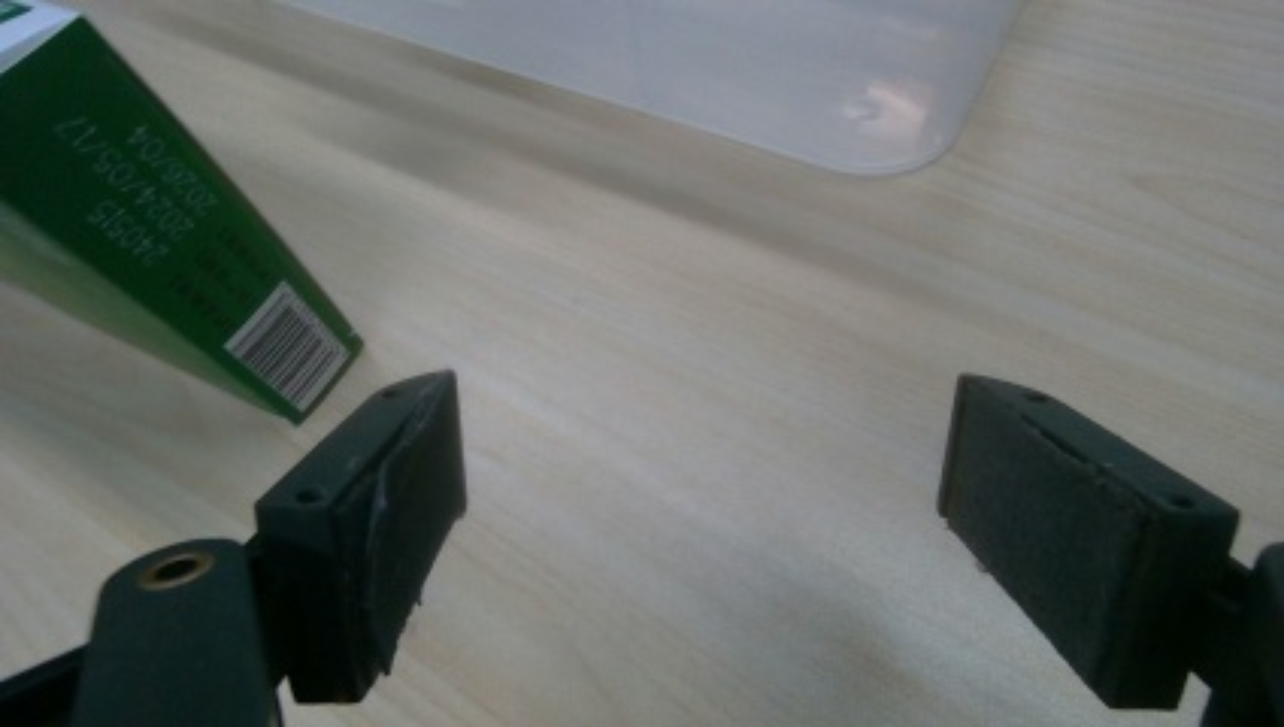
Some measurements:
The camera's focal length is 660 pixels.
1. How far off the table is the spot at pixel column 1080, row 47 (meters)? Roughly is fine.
0.00 meters.
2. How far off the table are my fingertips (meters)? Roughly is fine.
0.04 meters.
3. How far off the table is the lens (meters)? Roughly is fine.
0.14 meters.
